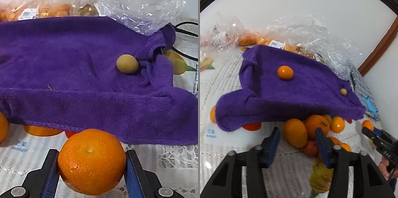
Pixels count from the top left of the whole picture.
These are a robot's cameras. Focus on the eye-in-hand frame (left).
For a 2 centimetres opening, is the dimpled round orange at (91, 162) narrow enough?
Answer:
no
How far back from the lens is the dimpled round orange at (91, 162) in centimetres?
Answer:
10.0 centimetres
